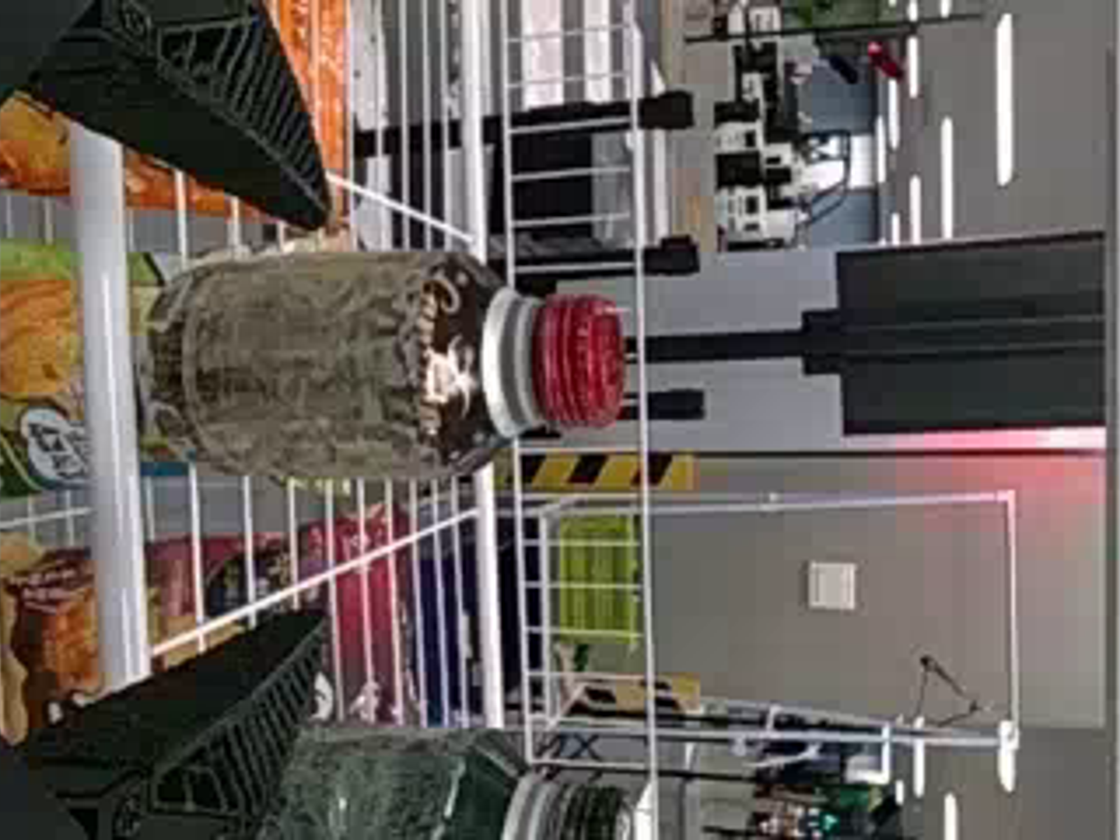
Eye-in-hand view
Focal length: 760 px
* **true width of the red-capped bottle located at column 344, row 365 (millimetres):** 60
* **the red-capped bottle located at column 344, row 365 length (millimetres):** 131
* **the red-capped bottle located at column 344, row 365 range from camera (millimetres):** 191
